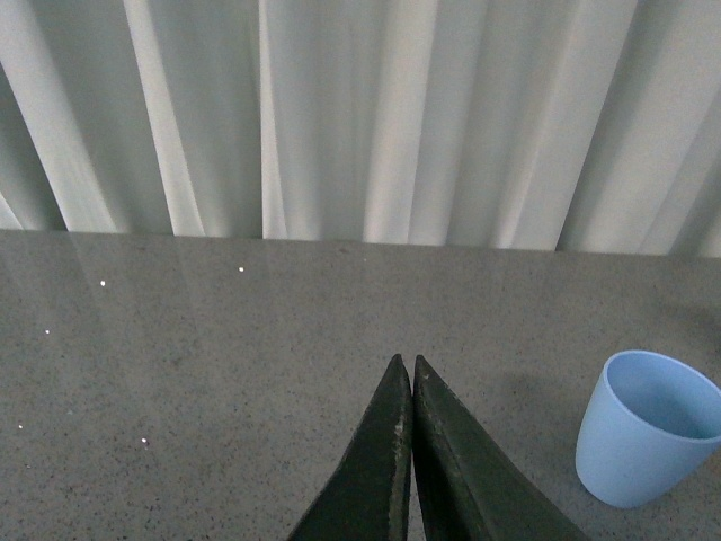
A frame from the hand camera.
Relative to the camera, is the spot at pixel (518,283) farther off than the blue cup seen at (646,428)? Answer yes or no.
yes
